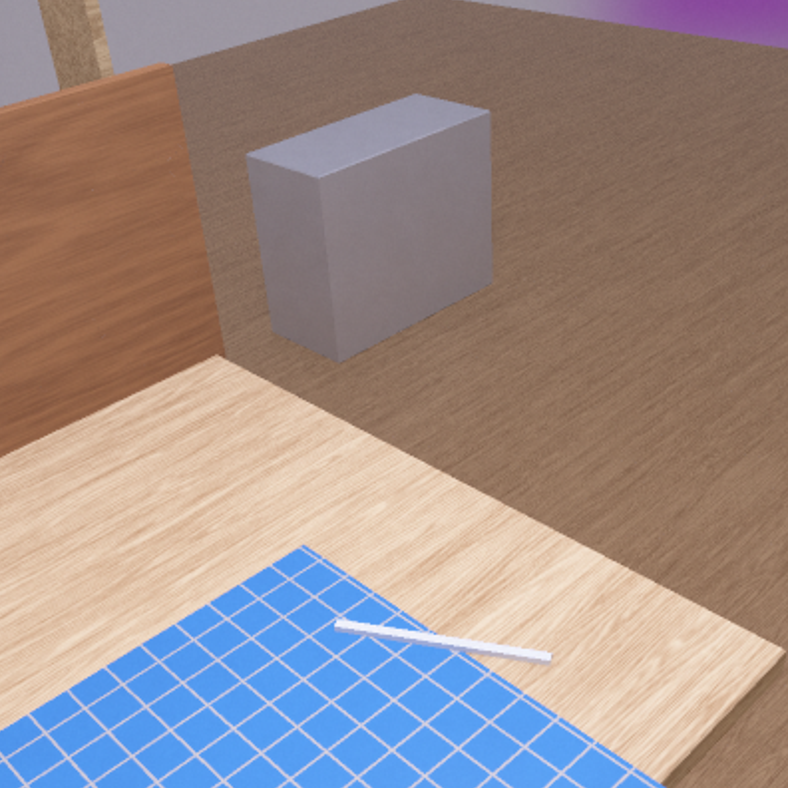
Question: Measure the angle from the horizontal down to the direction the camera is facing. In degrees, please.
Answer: 31 degrees.

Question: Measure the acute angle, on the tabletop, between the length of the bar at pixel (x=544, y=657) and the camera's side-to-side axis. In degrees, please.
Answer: 17 degrees.

